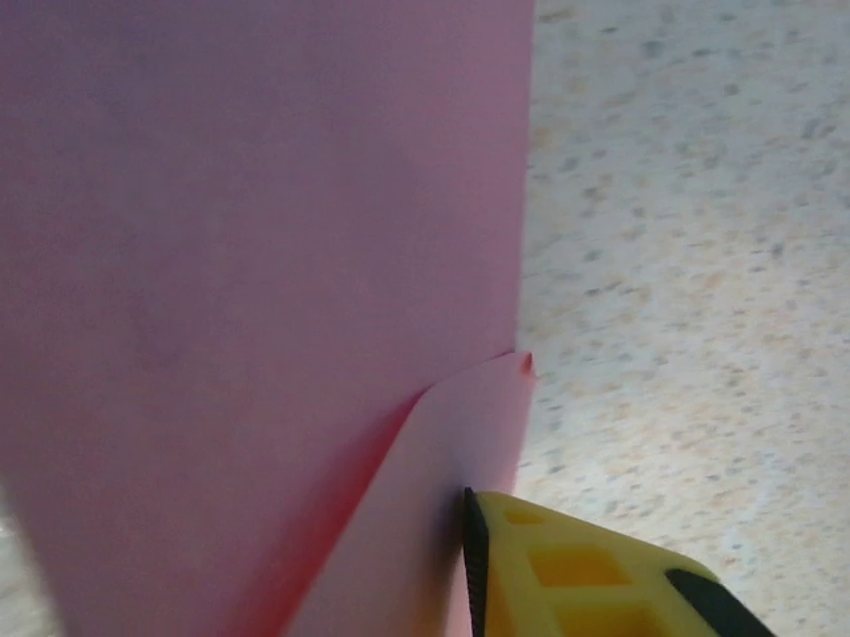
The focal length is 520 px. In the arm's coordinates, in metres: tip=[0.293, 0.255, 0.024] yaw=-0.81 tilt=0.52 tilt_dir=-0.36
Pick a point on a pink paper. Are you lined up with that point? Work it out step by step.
Pink paper: pixel (403, 511)
Spot straight below the gripper: (422, 503)
Gap right in the image ~ -0.004 m
Gap up in the image ~ 0.000 m
Image right, in the arm's axes = (cos(yaw), sin(yaw)) = (cos(-0.81), sin(-0.81)) = (0.689, -0.724)
Image up, in the arm's axes = (-sin(yaw), cos(yaw)) = (0.724, 0.689)
Move = gap right * image right + gap up * image up = -0.004 * (0.689, -0.724) + 0.000 * (0.724, 0.689) = (-0.003, 0.003) m
New position = tip + move = (0.293, 0.255) + (-0.003, 0.003) = (0.290, 0.258) m
Distance to move = sqrt((-0.003)**2 + 0.003**2) = 0.004 m
Lined up (within 0.02 m)? 0.004 < 0.02, so yes
